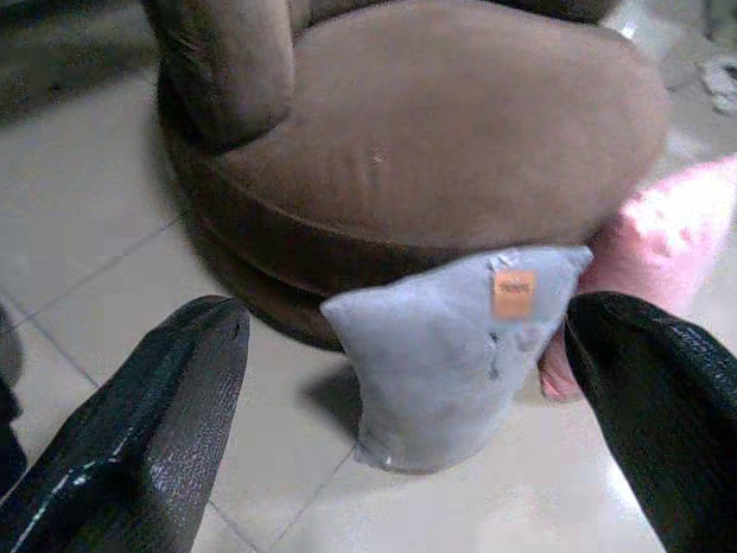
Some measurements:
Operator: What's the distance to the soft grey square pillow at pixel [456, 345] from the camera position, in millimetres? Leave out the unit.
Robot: 495
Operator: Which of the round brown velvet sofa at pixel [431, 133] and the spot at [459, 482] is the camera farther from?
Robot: spot at [459, 482]
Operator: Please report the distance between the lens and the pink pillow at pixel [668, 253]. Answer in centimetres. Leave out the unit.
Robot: 62.0
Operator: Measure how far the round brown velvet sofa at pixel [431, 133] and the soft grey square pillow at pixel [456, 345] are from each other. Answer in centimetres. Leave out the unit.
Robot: 26.5
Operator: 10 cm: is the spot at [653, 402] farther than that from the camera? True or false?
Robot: False
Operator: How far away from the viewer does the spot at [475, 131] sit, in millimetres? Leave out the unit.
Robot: 595
